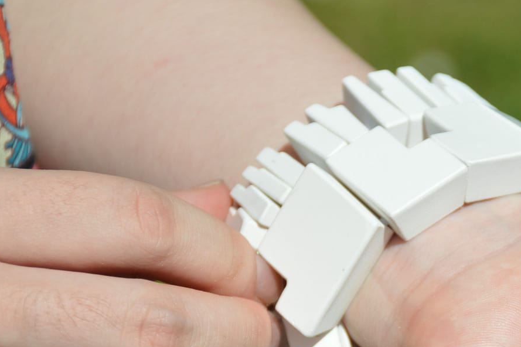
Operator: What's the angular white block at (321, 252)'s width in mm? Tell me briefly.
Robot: Around 21 mm, I'd say.
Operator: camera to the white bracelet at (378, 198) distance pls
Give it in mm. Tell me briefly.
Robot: Around 231 mm.
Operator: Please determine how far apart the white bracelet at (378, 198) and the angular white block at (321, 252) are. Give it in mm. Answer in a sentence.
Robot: My estimate is 15 mm.
